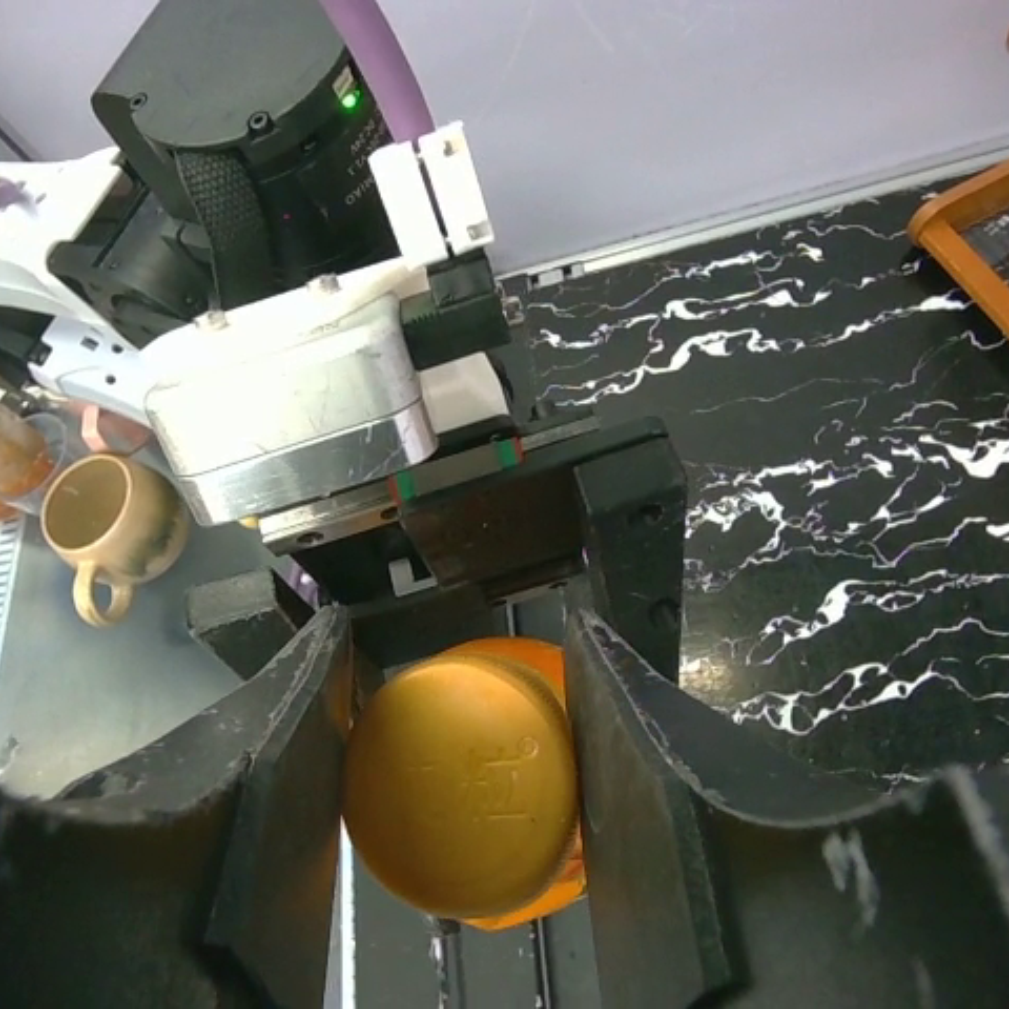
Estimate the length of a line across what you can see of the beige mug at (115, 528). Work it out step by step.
Physical size ≈ 10.7 cm
Endpoints: (82, 461), (142, 582)
Size in pixels = √((142 − 82)² + (582 − 461)²) = 135 px
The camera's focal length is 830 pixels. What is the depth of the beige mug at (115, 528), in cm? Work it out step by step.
Depth = focal length × physical size / size in pixels = 830 × 10.7 / 135 = 65.8 cm
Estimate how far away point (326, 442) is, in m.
0.126
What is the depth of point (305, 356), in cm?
12.2
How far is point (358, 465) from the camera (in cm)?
12.8
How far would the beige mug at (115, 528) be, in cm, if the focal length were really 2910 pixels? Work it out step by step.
Depth = focal length × physical size / size in pixels = 2910 × 10.7 / 135 = 230.6 cm
